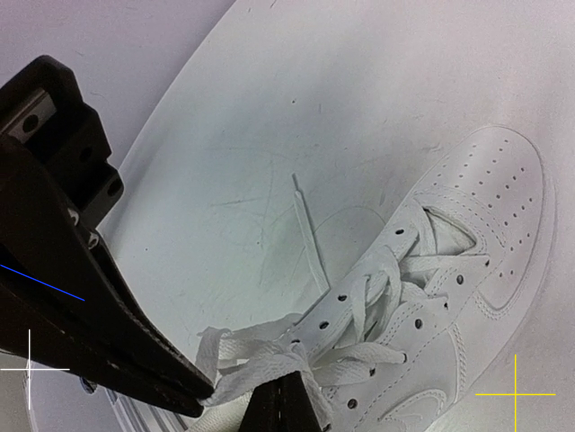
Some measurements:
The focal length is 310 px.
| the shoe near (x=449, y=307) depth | 11 centimetres. |
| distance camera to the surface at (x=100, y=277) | 6 centimetres. |
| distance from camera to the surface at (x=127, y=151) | 56 centimetres. |
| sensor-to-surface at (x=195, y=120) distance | 42 centimetres. |
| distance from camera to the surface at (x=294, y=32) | 36 centimetres. |
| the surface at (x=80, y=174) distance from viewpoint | 10 centimetres. |
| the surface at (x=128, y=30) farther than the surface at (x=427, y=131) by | 24 centimetres. |
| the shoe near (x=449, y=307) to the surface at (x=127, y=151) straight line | 60 centimetres. |
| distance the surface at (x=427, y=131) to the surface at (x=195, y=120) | 32 centimetres. |
